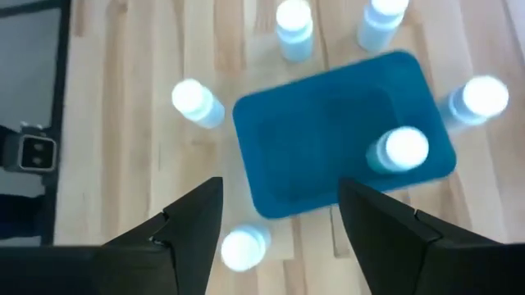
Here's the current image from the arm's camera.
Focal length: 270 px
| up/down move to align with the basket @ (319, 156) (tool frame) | 7 cm down. |
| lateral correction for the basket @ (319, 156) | Right. |
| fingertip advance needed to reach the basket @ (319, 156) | 20 cm. |
